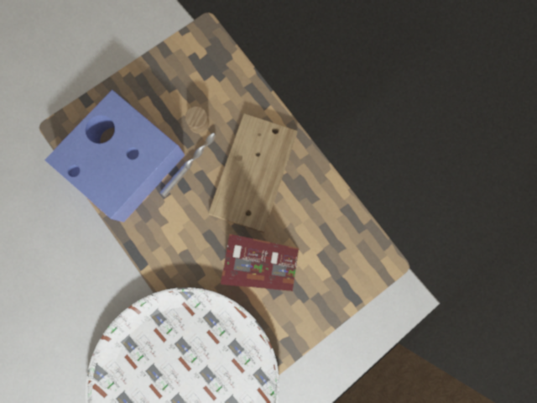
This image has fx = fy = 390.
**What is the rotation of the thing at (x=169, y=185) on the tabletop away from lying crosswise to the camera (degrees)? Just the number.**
51

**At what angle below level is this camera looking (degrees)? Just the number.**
82

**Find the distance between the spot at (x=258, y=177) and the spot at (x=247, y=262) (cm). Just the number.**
13.8

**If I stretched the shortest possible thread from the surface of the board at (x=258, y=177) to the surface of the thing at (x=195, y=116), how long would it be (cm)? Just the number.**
4.8

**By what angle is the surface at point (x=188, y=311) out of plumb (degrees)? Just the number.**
90

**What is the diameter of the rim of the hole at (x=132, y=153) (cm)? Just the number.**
1.8

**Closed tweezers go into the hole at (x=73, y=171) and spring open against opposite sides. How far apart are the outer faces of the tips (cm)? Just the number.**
1.8

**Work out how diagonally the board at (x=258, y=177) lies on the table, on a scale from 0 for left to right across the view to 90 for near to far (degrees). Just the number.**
72

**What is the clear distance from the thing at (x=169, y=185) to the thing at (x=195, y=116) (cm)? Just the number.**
1.2

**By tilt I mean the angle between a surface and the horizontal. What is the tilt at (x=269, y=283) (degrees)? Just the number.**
42

